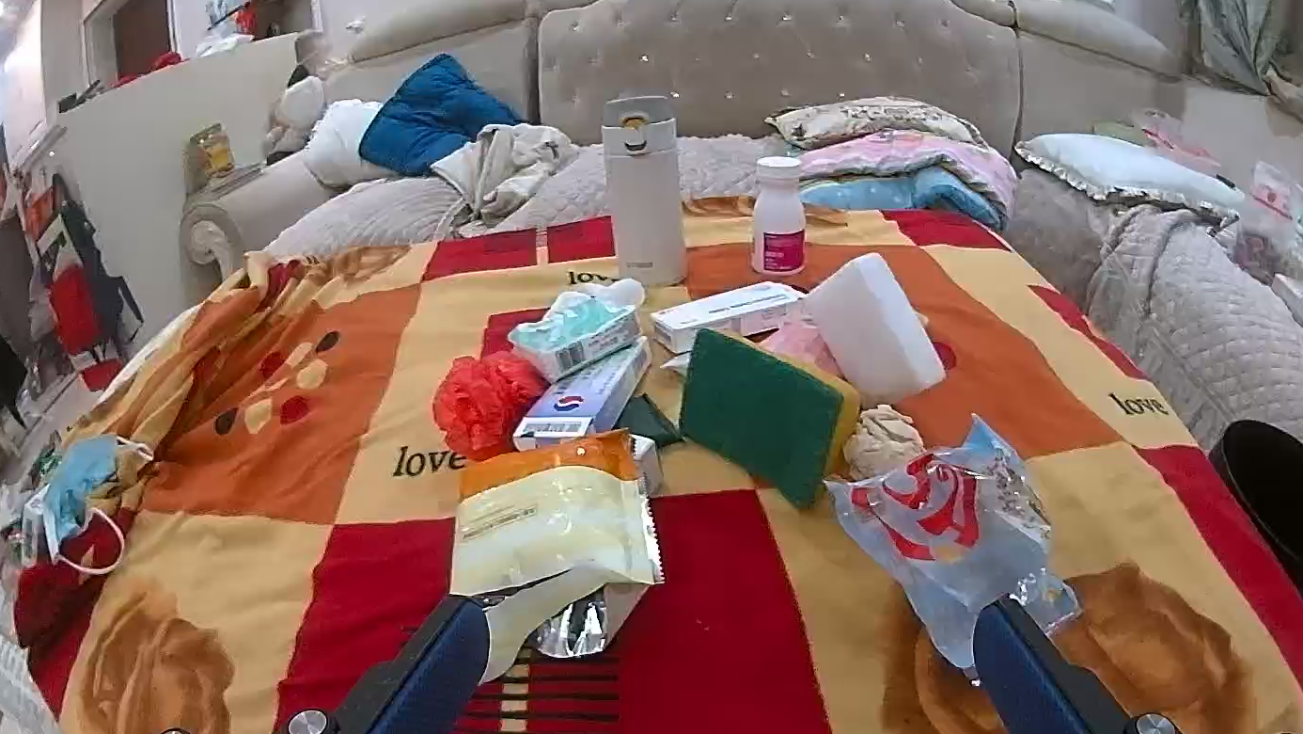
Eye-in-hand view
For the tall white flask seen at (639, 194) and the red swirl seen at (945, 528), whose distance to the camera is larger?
The tall white flask.
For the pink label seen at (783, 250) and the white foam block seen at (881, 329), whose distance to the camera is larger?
The pink label.
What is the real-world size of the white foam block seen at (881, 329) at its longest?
3.4 inches.
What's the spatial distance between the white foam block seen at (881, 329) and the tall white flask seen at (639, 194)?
9.9 inches.
